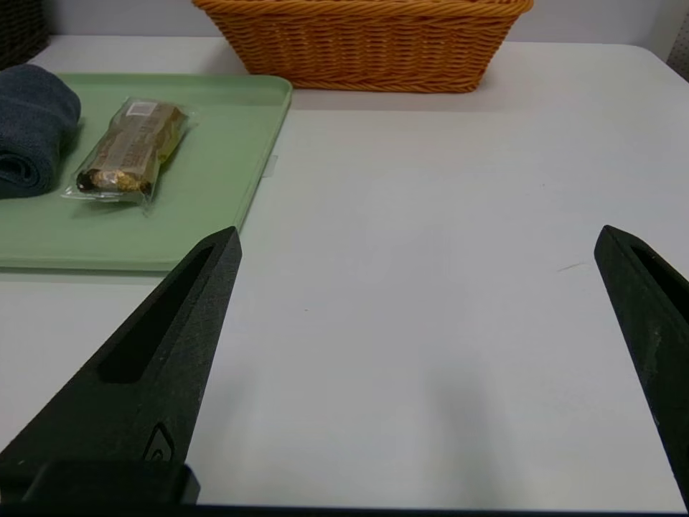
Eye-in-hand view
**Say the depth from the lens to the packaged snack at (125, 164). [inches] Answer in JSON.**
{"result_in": 12}

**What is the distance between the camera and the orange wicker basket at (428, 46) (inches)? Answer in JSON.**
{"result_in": 16}

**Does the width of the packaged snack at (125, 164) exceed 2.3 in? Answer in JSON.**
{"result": false}

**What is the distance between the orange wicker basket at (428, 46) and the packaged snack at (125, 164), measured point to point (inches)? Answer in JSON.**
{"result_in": 10}

